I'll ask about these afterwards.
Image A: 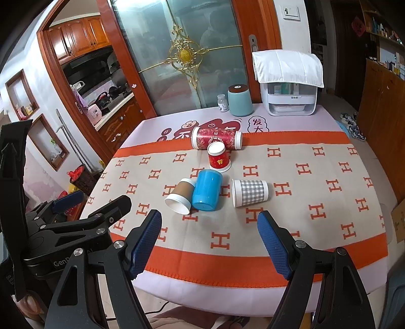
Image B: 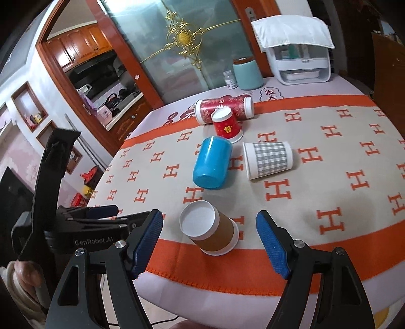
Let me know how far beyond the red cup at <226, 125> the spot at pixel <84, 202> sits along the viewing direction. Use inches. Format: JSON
{"result_in": 34.2}
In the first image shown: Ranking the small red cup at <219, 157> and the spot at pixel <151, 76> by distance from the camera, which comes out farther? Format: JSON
{"result": "spot at pixel <151, 76>"}
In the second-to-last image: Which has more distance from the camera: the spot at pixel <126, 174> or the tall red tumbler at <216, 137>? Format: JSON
{"result": "spot at pixel <126, 174>"}
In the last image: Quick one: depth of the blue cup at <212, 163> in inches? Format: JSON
{"result_in": 12.6}
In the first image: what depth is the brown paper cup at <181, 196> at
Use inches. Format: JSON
{"result_in": 16.9}
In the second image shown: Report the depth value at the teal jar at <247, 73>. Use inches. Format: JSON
{"result_in": 21.9}
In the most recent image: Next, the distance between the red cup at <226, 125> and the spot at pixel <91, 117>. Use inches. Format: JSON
{"result_in": 59.3}
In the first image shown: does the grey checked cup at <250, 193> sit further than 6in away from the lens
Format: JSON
{"result": true}
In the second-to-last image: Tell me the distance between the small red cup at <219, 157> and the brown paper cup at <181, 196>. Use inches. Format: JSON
{"result_in": 6.8}
